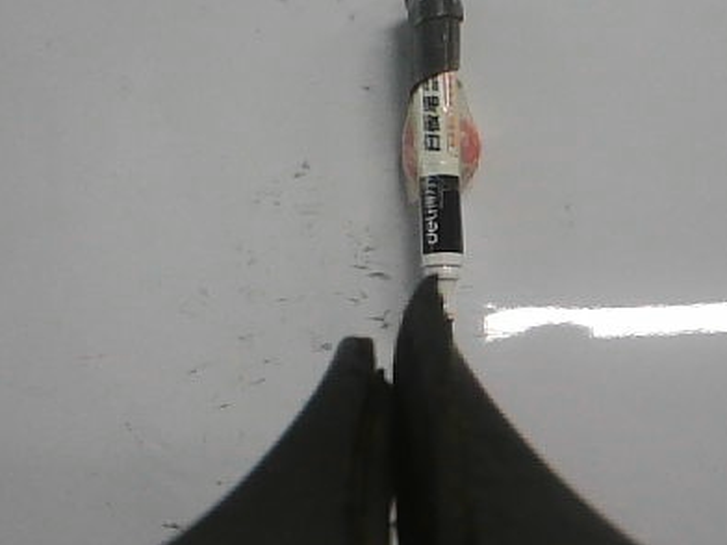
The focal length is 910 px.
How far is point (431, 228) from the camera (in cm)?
31.4
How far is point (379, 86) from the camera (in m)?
0.351
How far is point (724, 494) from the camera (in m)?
0.318
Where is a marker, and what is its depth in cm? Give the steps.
Location: (442, 147)
Edge pixels: (405, 141), (479, 141)
Size in pixels = 479 - 405 = 74 px
True size: about 2.8 cm
Depth = focal length * true size / size in pixels = 910 * 2.8 / 74 = 34.4 cm
